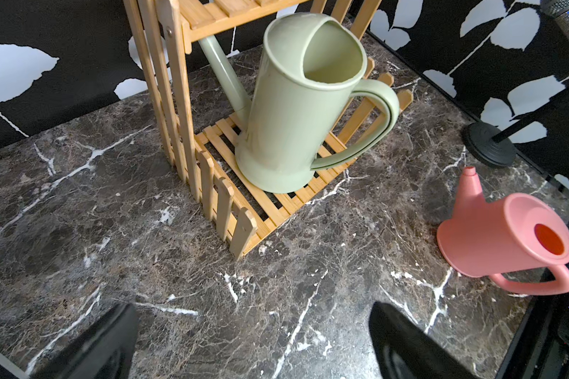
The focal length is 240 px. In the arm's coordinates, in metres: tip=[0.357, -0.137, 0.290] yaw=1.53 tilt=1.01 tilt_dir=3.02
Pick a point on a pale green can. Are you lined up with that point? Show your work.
Pale green can: at (294, 109)
Spot straight below the gripper: (227, 324)
Offset right in the image: about 0.056 m
Offset up in the image: about 0.189 m
Image right, in the arm's axes = (cos(yaw), sin(yaw)) = (cos(1.53), sin(1.53)) = (0.041, 0.999)
Image up, in the arm's axes = (-sin(yaw), cos(yaw)) = (-0.999, 0.041)
Move = offset right * image right + offset up * image up = 0.056 * (0.041, 0.999) + 0.189 * (-0.999, 0.041) = (-0.187, 0.064) m
Target = tip + move = (0.357, -0.137) + (-0.187, 0.064) = (0.170, -0.073) m
Length of the move = sqrt((-0.187)^2 + 0.064^2) = 0.198 m
Lined up (within 0.02 m)? 0.198 >= 0.02, so no
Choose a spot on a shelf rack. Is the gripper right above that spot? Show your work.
Shelf rack: at (230, 4)
Spot straight below the gripper: (227, 324)
Offset right in the image: about -0.018 m
Offset up in the image: about 0.191 m
Image right, in the arm's axes = (cos(yaw), sin(yaw)) = (cos(1.53), sin(1.53)) = (0.041, 0.999)
Image up, in the arm's axes = (-sin(yaw), cos(yaw)) = (-0.999, 0.041)
Move = offset right * image right + offset up * image up = -0.018 * (0.041, 0.999) + 0.191 * (-0.999, 0.041) = (-0.192, -0.010) m
Target = tip + move = (0.357, -0.137) + (-0.192, -0.010) = (0.165, -0.147) m
Length of the move = sqrt((-0.192)^2 + (-0.010)^2) = 0.192 m
Lined up (within 0.02 m)? 0.192 >= 0.02, so no
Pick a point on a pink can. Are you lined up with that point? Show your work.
Pink can: at (504, 236)
Spot straight below the gripper: (227, 324)
Offset right in the image: about 0.366 m
Offset up in the image: about 0.095 m
Image right, in the arm's axes = (cos(yaw), sin(yaw)) = (cos(1.53), sin(1.53)) = (0.041, 0.999)
Image up, in the arm's axes = (-sin(yaw), cos(yaw)) = (-0.999, 0.041)
Move = offset right * image right + offset up * image up = 0.366 * (0.041, 0.999) + 0.095 * (-0.999, 0.041) = (-0.080, 0.370) m
Target = tip + move = (0.357, -0.137) + (-0.080, 0.370) = (0.277, 0.233) m
Length of the move = sqrt((-0.080)^2 + 0.370^2) = 0.379 m
Lined up (within 0.02 m)? 0.379 >= 0.02, so no
